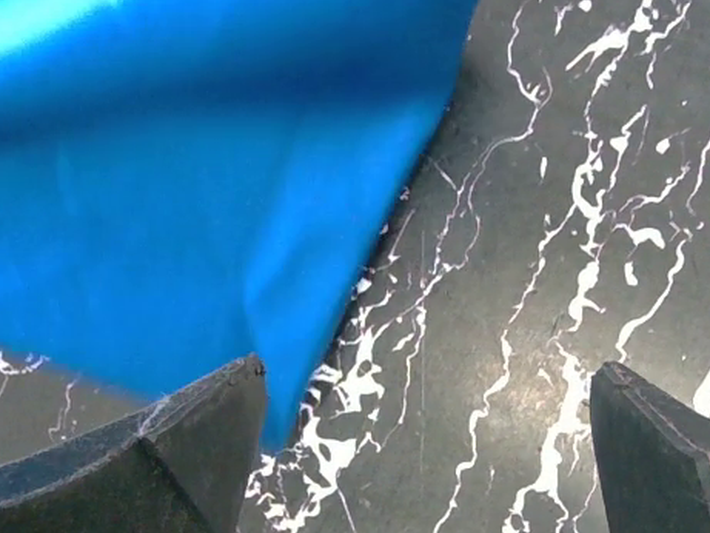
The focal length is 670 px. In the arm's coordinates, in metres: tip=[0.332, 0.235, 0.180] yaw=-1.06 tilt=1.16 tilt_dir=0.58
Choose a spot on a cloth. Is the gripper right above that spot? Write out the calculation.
Cloth: pixel (127, 103)
Spot straight below the gripper: (492, 433)
Gap right in the image ≈ -0.100 m
Gap up in the image ≈ 0.095 m
Image right, in the arm's axes = (cos(yaw), sin(yaw)) = (cos(-1.06), sin(-1.06)) = (0.489, -0.872)
Image up, in the arm's axes = (-sin(yaw), cos(yaw)) = (0.872, 0.489)
Move = gap right × image right + gap up × image up = -0.100 × (0.489, -0.872) + 0.095 × (0.872, 0.489) = (0.034, 0.134) m
Target = tip + move = (0.332, 0.235) + (0.034, 0.134) = (0.366, 0.369) m
Length of the move = √(0.034² + 0.134²) = 0.138 m
Lined up (within 0.02 m)? 0.138 ≥ 0.02, so no
